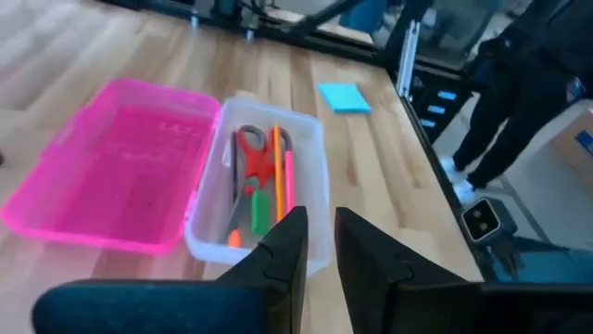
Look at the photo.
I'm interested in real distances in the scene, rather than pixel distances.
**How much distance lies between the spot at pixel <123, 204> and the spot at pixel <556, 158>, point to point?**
I get 132.1 in.

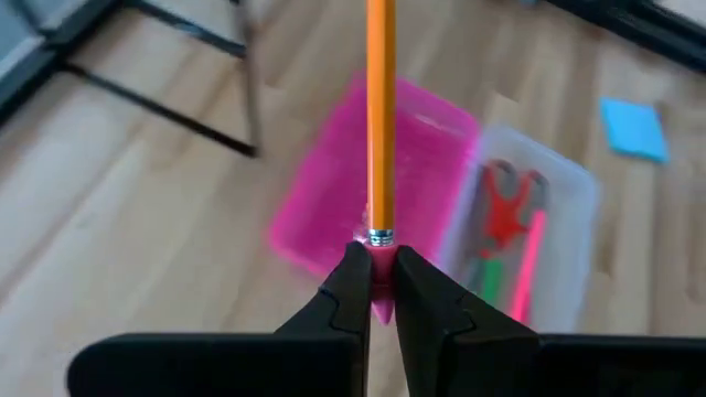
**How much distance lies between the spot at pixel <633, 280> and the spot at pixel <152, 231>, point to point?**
I get 19.1 in.

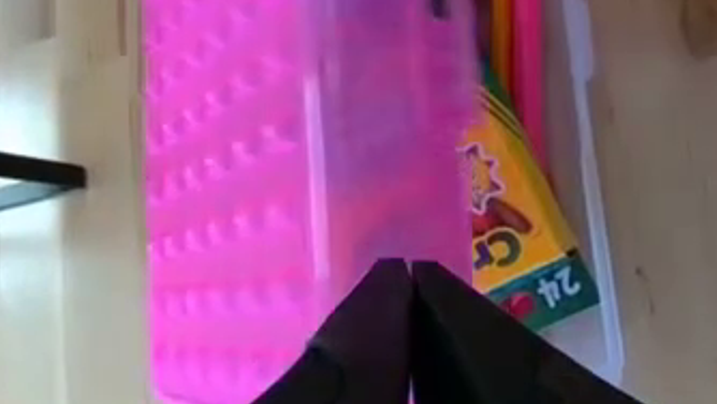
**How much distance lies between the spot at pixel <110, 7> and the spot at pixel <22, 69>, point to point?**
I get 2.5 in.

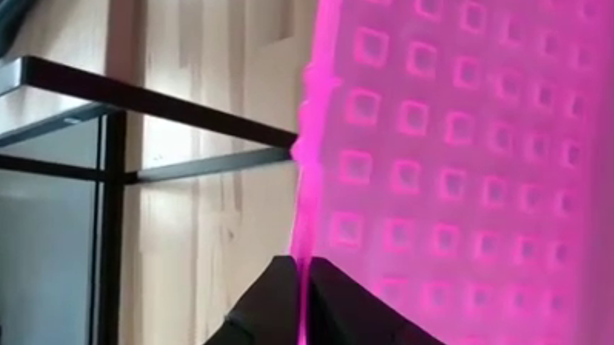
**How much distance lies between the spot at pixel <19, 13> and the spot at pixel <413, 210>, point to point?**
I get 8.4 in.

